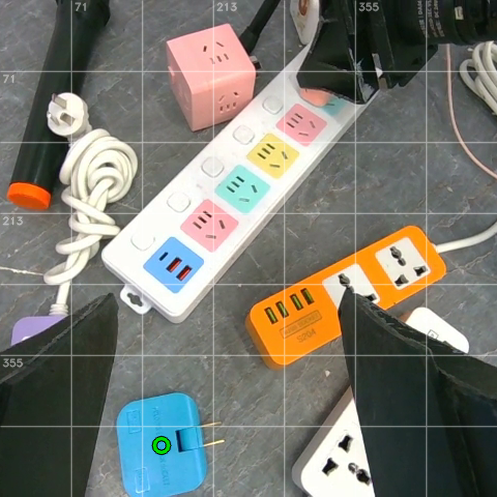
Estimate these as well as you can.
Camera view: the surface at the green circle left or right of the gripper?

left

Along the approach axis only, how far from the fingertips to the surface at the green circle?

1.1 cm

